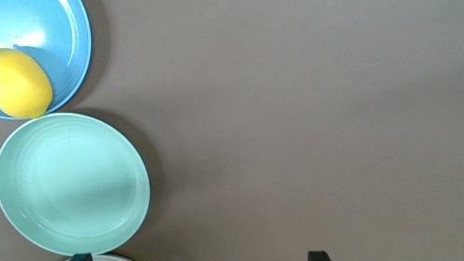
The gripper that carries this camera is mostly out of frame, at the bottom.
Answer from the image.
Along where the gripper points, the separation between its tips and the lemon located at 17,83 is 0.242 m.
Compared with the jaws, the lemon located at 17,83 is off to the left.
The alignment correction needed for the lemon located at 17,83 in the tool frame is 0.215 m left and 0.079 m up.
